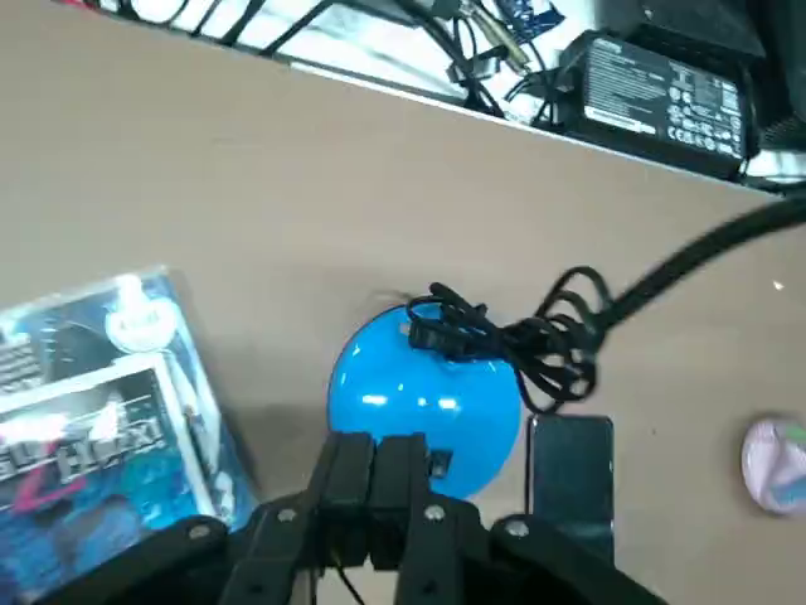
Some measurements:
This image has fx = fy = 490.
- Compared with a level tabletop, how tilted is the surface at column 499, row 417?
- roughly 2 deg
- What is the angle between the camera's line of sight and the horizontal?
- roughly 70 deg
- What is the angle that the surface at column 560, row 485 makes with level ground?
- roughly 2 deg
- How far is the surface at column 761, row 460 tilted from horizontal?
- roughly 23 deg
